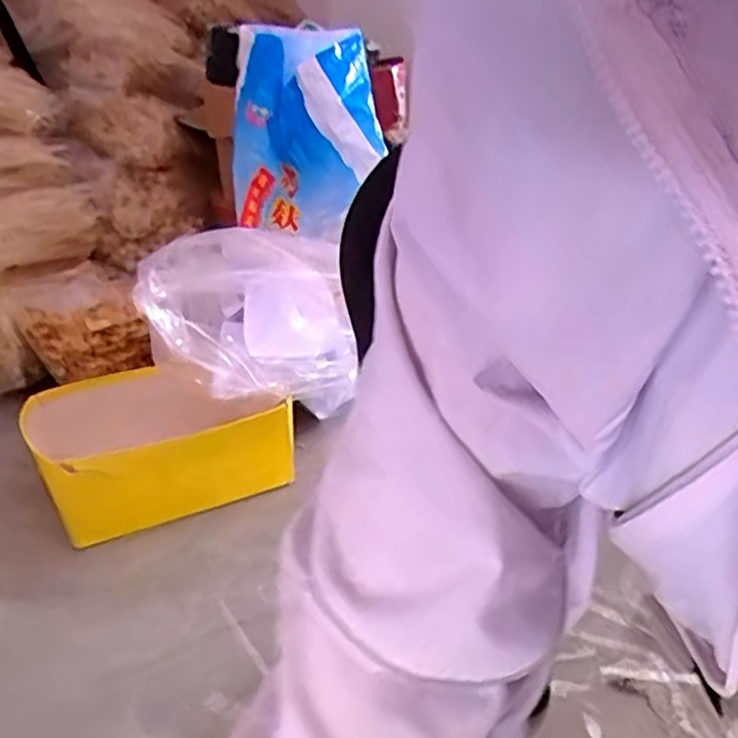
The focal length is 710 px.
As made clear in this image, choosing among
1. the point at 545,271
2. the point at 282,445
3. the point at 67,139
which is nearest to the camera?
the point at 545,271

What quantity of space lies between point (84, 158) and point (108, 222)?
191 millimetres

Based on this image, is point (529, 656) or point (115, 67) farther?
point (115, 67)

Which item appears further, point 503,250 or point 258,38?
point 258,38

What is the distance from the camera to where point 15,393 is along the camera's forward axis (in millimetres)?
1200

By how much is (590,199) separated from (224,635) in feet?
2.20

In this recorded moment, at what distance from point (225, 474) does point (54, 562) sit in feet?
0.75

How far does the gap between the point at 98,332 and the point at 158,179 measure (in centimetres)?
55.1

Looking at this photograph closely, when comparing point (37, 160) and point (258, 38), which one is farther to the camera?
point (37, 160)

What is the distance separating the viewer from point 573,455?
0.28m

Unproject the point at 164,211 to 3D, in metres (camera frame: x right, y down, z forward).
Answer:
(-0.455, -0.349, 1.588)

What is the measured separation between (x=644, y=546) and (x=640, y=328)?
9.8 centimetres

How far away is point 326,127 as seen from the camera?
3.929ft

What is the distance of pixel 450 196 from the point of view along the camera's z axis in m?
0.20

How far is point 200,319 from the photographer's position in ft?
3.31

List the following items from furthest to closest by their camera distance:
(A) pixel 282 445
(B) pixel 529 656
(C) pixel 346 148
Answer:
(C) pixel 346 148 > (A) pixel 282 445 > (B) pixel 529 656

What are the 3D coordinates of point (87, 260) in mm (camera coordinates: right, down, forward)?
(-558, -216, 1419)

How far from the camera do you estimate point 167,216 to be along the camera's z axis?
62.90 inches

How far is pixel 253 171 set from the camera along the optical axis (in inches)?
48.41

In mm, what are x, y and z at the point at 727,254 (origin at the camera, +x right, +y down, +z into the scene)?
(78, -25, 156)

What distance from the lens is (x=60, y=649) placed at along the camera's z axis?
0.72 metres

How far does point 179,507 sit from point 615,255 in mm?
834

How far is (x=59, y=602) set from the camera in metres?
0.78
